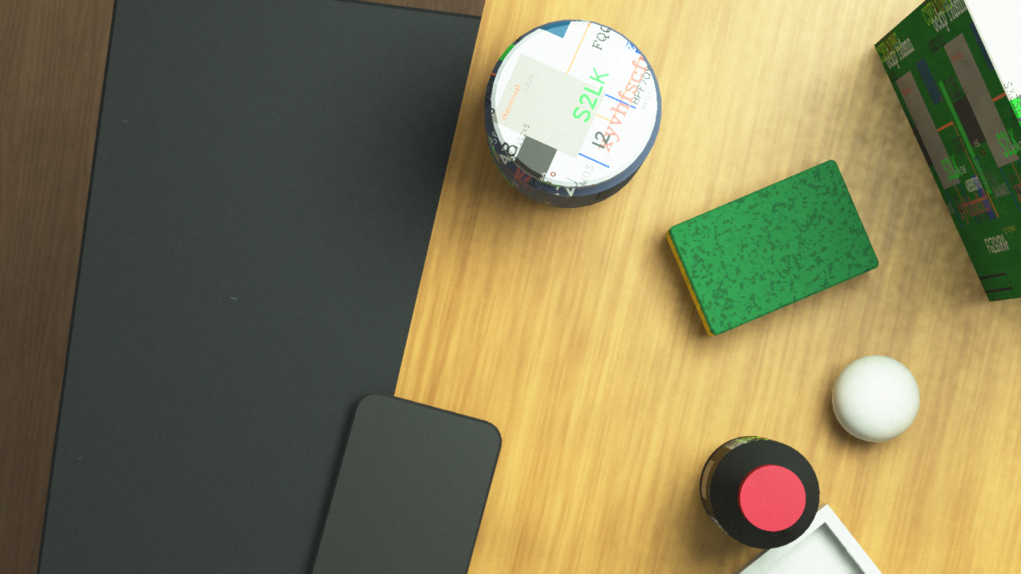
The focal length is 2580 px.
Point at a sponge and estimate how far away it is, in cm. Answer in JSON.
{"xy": [771, 248], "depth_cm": 125.8}
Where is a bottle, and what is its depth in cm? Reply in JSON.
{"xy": [759, 491], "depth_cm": 117.8}
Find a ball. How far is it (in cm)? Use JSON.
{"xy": [876, 399], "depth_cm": 124.6}
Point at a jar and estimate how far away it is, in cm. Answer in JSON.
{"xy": [571, 112], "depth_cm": 117.6}
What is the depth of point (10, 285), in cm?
220.7
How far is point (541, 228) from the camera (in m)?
1.291
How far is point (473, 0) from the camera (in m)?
2.215
